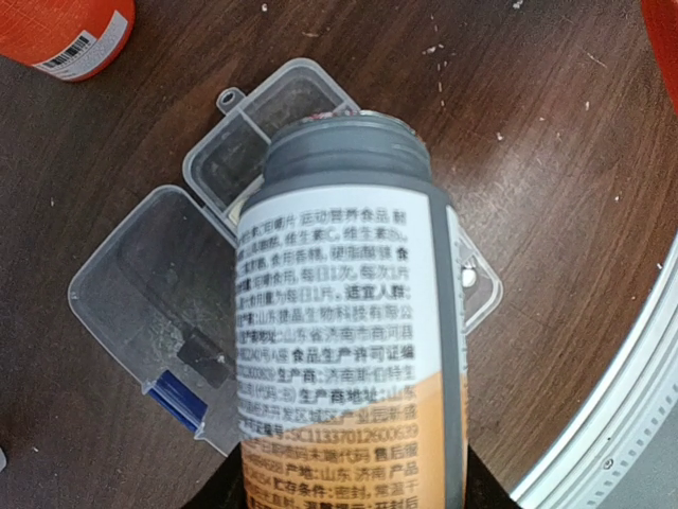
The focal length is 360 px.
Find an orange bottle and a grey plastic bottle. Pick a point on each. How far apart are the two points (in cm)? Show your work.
Orange bottle: pixel (69, 55), depth ≈ 9.1 cm
Grey plastic bottle: pixel (352, 344), depth ≈ 5.4 cm
Difference across the image ≈ 14.2 cm
Depth difference = 9.1 − 5.4 = 3.7 cm
Straight-line distance = √(difference across the image² + depth difference²) = √(14.2² + 3.7²) = 14.7 cm
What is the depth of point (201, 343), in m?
0.146
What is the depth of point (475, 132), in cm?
14.4
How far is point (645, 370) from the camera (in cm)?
19.1
